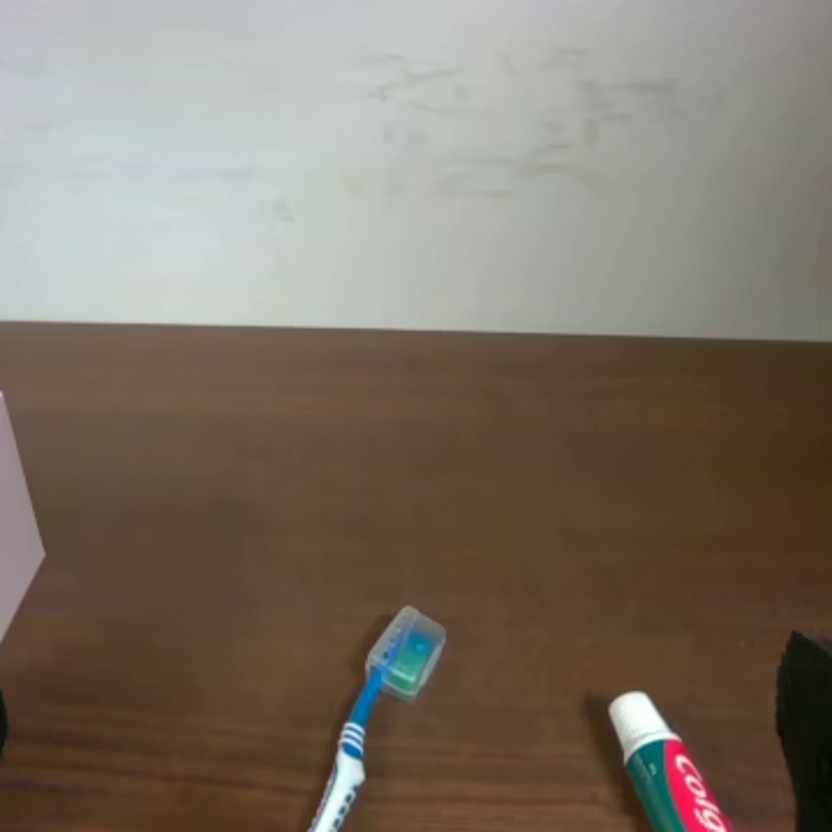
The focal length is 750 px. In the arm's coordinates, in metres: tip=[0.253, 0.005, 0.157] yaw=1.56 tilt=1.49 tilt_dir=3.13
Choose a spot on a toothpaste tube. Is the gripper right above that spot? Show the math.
Toothpaste tube: at (678, 798)
Spot straight below the gripper: below the picture
Error right in the picture: about 0.104 m
Error up in the picture: about 0.087 m
Picture right, in the arm's axes = (cos(yaw), sin(yaw)) = (cos(1.56), sin(1.56)) = (0.011, 1.000)
Picture up, in the arm's axes = (-sin(yaw), cos(yaw)) = (-1.000, 0.011)
Move = error right * picture right + error up * picture up = 0.104 * (0.011, 1.000) + 0.087 * (-1.000, 0.011) = (-0.086, 0.105) m
Goal = tip + move = (0.253, 0.005) + (-0.086, 0.105) = (0.167, 0.110) m
Distance to move = sqrt((-0.086)^2 + 0.105^2) = 0.136 m
Lined up (within 0.02 m)? 0.136 >= 0.02, so no
